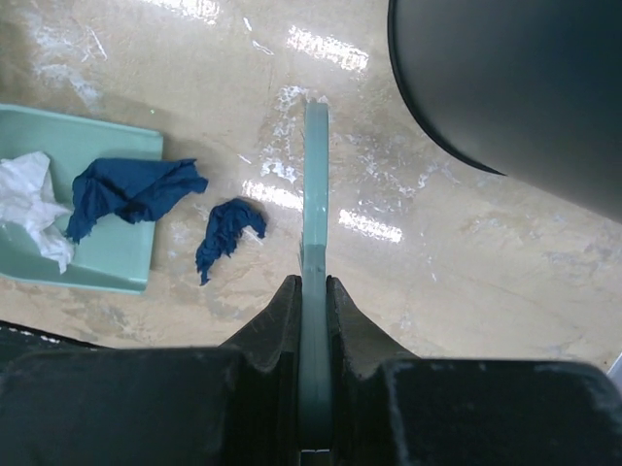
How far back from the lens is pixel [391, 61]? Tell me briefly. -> Pixel [391, 61] is at a depth of 0.285m.
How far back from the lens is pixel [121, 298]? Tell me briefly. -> Pixel [121, 298] is at a depth of 0.364m.
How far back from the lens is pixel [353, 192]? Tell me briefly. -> Pixel [353, 192] is at a depth of 0.323m.
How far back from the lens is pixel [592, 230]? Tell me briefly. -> Pixel [592, 230] is at a depth of 0.331m.
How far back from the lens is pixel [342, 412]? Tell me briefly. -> Pixel [342, 412] is at a depth of 0.072m.
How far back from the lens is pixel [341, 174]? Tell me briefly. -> Pixel [341, 174] is at a depth of 0.318m.
